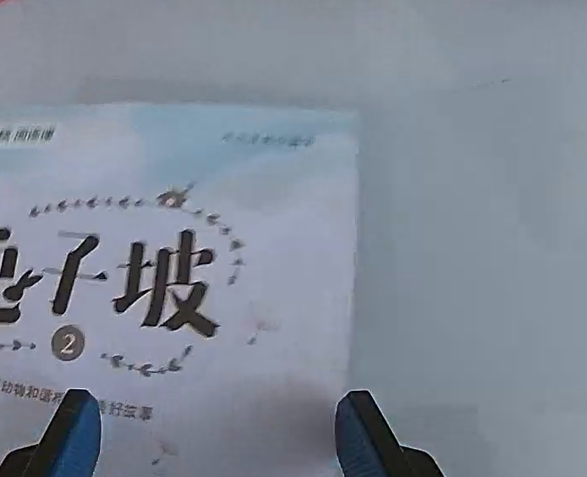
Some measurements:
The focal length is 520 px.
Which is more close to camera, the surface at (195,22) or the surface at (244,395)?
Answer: surface at (244,395)
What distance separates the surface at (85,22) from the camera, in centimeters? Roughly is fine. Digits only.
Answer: 23
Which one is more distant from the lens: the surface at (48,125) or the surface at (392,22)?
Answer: surface at (392,22)
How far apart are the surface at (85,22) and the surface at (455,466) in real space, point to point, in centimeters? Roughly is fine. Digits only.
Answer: 24
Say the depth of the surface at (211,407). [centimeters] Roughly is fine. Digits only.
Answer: 13
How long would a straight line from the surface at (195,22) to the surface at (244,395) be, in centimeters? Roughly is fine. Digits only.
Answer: 16
